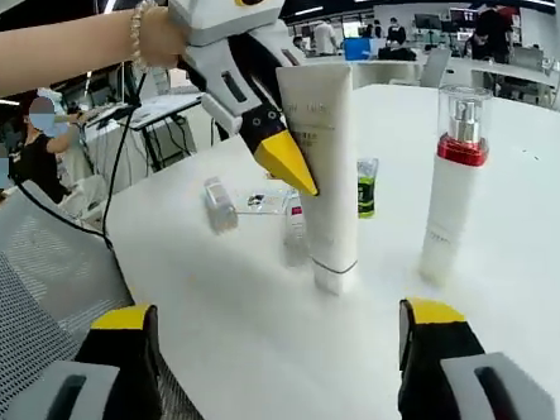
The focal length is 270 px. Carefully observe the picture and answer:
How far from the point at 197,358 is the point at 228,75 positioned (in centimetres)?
22.5

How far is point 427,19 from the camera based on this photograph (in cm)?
386.5

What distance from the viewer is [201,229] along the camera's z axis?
36.3 centimetres

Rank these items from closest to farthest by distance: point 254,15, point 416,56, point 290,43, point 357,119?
point 254,15 → point 290,43 → point 357,119 → point 416,56

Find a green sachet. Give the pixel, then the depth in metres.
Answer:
(367, 186), 0.370 metres

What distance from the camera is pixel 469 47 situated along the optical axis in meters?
2.224

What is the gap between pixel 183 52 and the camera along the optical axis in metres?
0.151

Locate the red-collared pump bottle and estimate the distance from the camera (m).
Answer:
[449,195], 0.166 m

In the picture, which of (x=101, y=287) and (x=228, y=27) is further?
(x=101, y=287)

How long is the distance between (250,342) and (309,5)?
20.381 ft

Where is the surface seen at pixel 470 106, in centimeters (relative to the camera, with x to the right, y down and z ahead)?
(12.4, -6.4, 13.1)

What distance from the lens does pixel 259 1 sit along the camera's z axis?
13.5cm

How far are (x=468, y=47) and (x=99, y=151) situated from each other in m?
4.042

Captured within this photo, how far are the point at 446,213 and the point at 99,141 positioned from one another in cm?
200.6

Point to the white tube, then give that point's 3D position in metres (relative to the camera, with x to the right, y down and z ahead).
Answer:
[326, 182], at (0.030, -0.018, 0.172)

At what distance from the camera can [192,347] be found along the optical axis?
0.207 metres

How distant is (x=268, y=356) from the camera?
7.60 inches

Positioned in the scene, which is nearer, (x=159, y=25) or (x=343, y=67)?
(x=343, y=67)

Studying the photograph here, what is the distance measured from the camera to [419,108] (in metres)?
0.667

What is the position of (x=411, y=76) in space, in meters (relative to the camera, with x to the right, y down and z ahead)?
(1.523, -1.502, 2.523)
